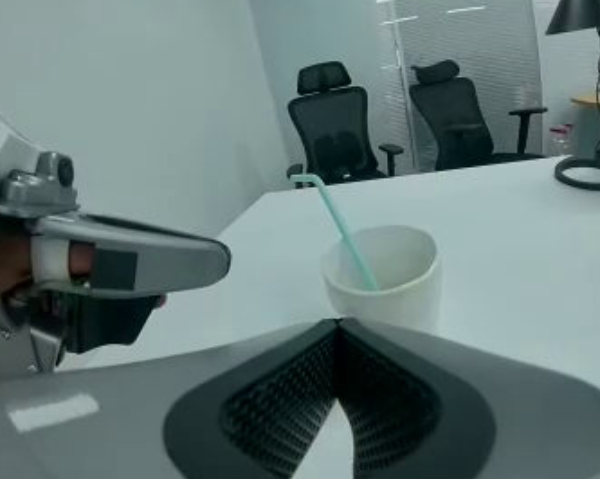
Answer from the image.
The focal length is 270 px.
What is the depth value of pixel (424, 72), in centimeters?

129 cm

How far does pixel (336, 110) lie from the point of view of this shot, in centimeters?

150 cm

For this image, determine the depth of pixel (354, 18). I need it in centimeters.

150 cm

